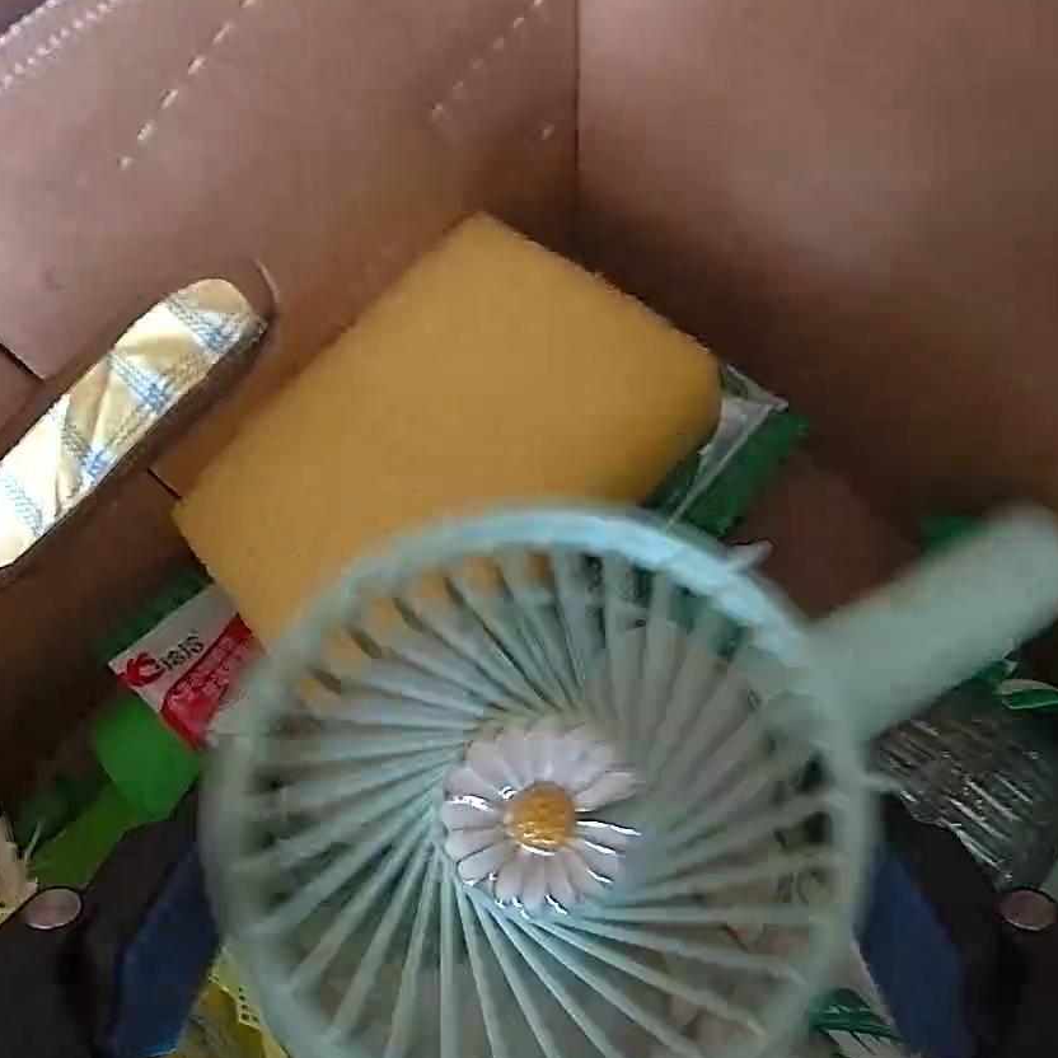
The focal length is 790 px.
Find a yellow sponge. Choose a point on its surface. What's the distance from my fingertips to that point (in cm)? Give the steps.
Where the fingertips would meet: at (537, 747), depth ~ 13.1 cm
Yellow sponge: at (497, 374), depth ~ 15.0 cm
Ahead = object depth - fingertip depth = 15.0 - 13.1 = 1.9 cm
Right of the fingertips ~ -0.8 cm
Down from the fingertips ~ -6.7 cm
Straight-line distance = sqrt(ahead**2 + right**2 + down**2) = sqrt(1.9**2 + (-0.8)**2 + (-6.7)**2) = 7.0 cm
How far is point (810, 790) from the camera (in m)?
0.08
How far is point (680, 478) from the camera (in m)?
0.16
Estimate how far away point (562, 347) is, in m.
0.15
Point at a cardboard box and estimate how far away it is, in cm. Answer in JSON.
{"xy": [646, 29], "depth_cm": 13.2}
